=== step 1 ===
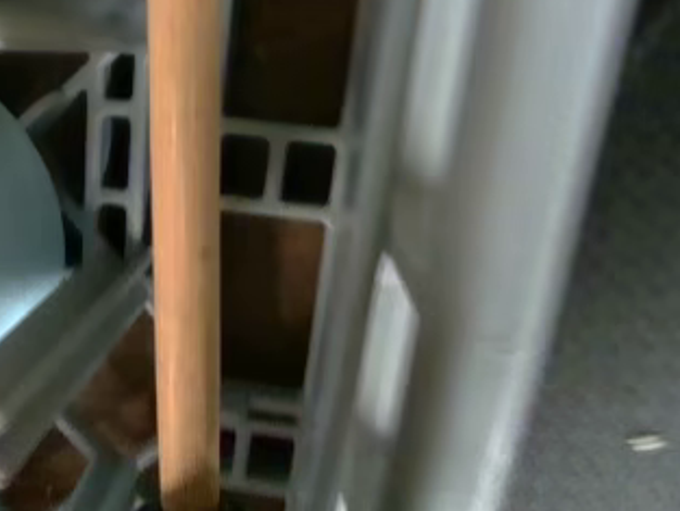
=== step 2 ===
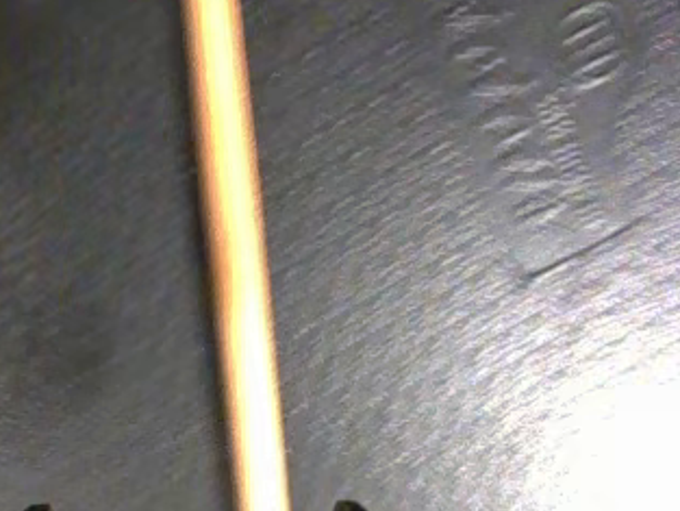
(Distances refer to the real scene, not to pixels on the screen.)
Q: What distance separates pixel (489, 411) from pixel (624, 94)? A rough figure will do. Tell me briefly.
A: Roughly 0.07 m.
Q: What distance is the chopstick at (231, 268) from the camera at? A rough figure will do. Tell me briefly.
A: I'd say 0.13 m.
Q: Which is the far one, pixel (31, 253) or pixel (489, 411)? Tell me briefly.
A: Pixel (489, 411) is the more distant one.
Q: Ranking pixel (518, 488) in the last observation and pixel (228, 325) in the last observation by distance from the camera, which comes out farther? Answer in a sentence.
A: Pixel (518, 488) in the last observation is the more distant one.
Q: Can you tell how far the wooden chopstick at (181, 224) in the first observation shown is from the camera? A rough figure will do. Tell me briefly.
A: Its depth is about 0.08 m.
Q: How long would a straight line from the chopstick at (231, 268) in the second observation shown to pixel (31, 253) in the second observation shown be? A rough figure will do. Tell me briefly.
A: Close to 0.04 m.
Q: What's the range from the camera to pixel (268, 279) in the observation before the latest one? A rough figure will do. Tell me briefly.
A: 0.16 m from the camera.
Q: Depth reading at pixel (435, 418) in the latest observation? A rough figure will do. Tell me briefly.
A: It's roughly 0.15 m from the lens.
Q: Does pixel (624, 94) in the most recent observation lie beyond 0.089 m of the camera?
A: yes
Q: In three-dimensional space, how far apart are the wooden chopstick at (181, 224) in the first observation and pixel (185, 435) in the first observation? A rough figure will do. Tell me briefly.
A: 0.03 m or so.
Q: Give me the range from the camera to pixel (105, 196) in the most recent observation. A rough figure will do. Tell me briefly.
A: Looks like 0.12 m.
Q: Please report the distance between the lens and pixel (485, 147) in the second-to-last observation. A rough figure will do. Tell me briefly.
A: 0.06 m, roughly.
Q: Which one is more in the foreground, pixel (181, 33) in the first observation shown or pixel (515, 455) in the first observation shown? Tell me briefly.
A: That would be pixel (181, 33) in the first observation shown.
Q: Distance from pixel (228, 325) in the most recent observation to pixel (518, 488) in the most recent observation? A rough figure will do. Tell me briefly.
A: About 0.07 m, straight-line.
